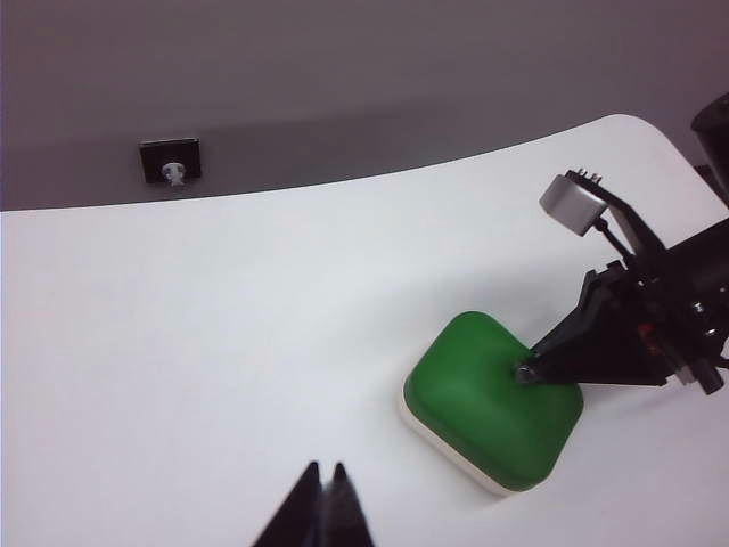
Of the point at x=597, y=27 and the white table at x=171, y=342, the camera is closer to the white table at x=171, y=342.
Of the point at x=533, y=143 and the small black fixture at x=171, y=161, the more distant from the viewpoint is the small black fixture at x=171, y=161.
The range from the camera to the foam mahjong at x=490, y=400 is 32.0 cm.
